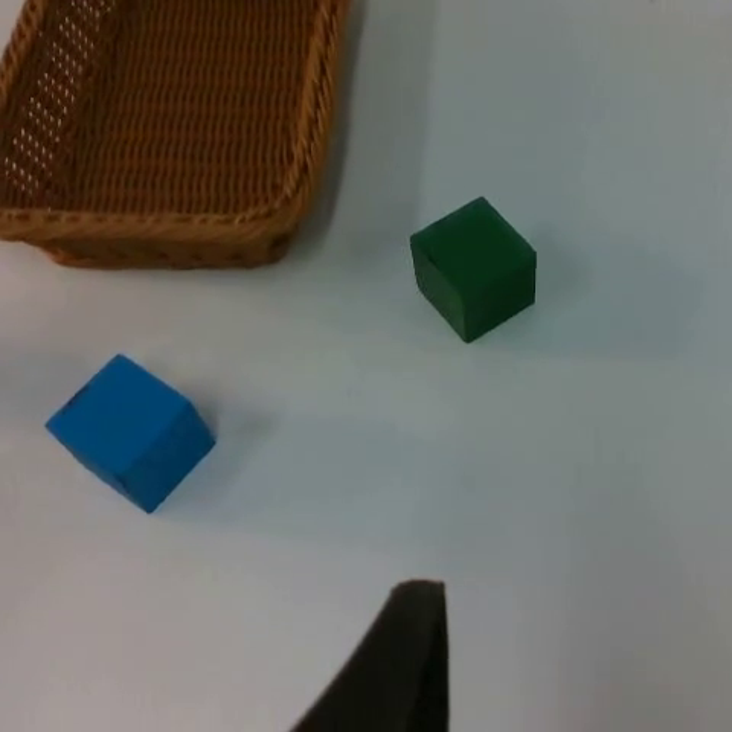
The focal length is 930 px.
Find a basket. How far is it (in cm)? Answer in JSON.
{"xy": [163, 122], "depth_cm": 58.7}
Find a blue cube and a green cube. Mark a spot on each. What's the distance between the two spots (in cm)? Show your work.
Blue cube: pixel (130, 427), depth ≈ 44.1 cm
Green cube: pixel (473, 260), depth ≈ 48.5 cm
Offset across the image ≈ 18.3 cm
Depth offset = 48.5 - 44.1 = 4.4 cm
Straight-line distance = sqrt(offset across the image^2 + depth offset^2) = sqrt(18.3^2 + 4.4^2) = 18.8 cm
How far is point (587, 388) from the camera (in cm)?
50.3
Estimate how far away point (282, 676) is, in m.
0.43
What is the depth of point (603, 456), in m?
0.48
